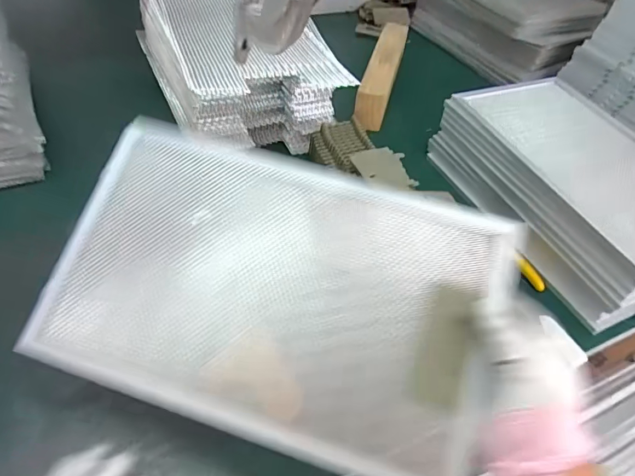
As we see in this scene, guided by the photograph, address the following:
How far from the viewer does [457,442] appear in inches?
11.57

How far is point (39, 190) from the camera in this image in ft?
2.104

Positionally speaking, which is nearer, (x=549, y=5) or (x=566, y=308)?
(x=566, y=308)

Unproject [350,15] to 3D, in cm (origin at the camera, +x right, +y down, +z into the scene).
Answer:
(7.8, -52.7, 102.1)

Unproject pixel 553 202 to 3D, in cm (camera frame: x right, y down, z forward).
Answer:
(28.3, -4.3, 51.6)

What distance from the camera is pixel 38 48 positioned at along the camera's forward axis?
787mm

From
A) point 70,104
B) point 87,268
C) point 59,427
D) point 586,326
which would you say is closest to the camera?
point 87,268

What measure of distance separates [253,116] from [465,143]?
1.011ft

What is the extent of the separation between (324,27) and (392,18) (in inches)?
6.34

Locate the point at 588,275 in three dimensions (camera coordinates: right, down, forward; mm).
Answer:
(306, 42, 488)

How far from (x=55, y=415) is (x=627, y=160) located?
777 mm

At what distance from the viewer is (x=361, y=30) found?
950 mm

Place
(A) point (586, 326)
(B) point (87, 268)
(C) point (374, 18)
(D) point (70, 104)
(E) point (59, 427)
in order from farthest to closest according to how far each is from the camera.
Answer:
(C) point (374, 18) > (D) point (70, 104) > (A) point (586, 326) > (E) point (59, 427) > (B) point (87, 268)

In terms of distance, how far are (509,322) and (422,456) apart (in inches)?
4.38

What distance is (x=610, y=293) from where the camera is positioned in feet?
1.536

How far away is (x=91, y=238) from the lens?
13.95 inches

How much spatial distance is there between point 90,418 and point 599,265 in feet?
1.782

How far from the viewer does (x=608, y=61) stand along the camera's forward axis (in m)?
0.701

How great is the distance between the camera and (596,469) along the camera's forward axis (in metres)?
0.260

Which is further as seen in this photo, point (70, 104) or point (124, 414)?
point (70, 104)

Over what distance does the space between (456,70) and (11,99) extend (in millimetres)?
804

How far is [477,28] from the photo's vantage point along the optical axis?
845mm

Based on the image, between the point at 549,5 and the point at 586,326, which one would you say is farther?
the point at 549,5
